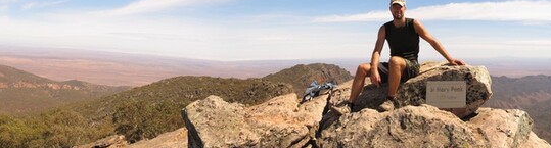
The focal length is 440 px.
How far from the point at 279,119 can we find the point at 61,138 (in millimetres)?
35649

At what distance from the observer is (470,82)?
1259 centimetres

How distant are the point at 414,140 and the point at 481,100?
131 inches

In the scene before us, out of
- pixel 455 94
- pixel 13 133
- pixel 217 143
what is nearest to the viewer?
pixel 217 143

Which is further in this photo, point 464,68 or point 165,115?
point 165,115

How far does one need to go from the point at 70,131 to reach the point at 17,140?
529 cm

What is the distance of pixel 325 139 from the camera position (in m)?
11.4

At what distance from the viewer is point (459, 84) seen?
12.5 m

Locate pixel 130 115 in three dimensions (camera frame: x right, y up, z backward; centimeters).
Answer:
(-1555, -449, -4630)

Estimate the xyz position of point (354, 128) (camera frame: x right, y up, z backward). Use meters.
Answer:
(1.92, -1.34, -11.07)

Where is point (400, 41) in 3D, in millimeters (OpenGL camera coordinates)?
(3342, 876, -12309)

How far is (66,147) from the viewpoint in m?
40.7

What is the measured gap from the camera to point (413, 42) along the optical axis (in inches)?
484

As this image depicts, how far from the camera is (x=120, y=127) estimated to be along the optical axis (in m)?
46.2

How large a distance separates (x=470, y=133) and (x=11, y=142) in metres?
45.4

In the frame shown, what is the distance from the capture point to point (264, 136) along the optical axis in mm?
10796

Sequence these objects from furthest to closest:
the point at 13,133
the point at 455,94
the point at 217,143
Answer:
the point at 13,133
the point at 455,94
the point at 217,143

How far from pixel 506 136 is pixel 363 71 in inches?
147

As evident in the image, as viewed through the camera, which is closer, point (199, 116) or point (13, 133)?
point (199, 116)

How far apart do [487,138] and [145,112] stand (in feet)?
131

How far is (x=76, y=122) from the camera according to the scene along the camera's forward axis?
56261 mm

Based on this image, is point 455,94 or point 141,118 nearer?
point 455,94

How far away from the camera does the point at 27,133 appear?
142ft
